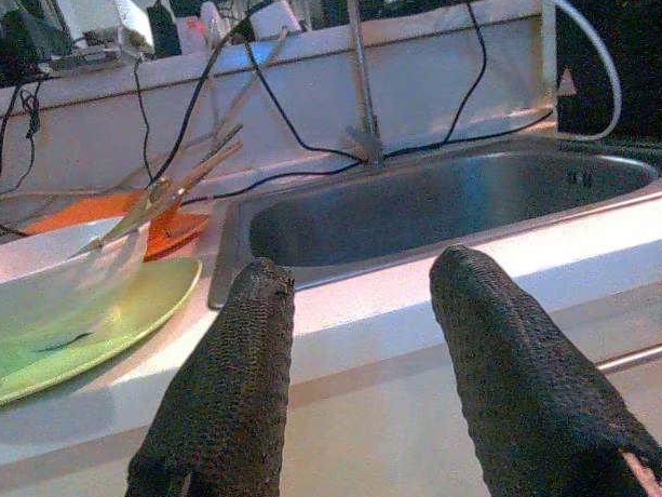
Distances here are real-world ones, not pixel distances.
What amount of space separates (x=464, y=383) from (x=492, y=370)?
17 mm

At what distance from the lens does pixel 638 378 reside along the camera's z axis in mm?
342

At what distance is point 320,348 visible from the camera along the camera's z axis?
0.277 meters

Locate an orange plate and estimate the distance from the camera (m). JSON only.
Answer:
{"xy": [169, 225], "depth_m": 0.556}

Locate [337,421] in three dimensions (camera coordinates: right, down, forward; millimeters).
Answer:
(4, 121, 303)

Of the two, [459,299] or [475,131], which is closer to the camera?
[459,299]

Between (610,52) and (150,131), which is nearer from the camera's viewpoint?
(610,52)

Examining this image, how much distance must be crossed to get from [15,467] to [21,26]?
0.677m

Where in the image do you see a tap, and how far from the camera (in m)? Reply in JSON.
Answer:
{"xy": [362, 83], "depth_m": 0.713}

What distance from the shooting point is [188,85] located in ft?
2.208

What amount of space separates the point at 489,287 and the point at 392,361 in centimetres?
22.5

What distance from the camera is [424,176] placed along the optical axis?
0.712m

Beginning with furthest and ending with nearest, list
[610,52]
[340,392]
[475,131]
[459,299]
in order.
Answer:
[475,131] > [610,52] > [340,392] > [459,299]

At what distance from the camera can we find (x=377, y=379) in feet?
0.971

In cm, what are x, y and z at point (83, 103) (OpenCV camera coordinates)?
(-37.6, -22.1, 65.7)

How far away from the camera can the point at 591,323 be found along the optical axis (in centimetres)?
31.2

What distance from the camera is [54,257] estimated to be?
36.4cm

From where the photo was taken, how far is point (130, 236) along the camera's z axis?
0.302 m

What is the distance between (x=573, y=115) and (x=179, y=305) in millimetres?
652
